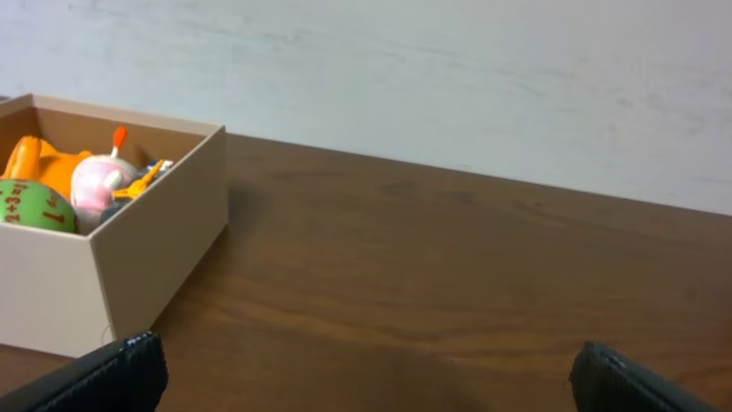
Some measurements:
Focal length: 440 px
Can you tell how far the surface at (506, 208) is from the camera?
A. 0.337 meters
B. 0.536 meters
B
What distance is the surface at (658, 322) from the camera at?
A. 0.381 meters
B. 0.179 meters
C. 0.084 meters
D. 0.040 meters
A
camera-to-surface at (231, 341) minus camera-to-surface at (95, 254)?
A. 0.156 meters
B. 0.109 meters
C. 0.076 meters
C
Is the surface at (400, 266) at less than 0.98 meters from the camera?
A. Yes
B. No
A
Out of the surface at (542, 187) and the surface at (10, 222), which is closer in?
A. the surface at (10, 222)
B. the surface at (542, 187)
A
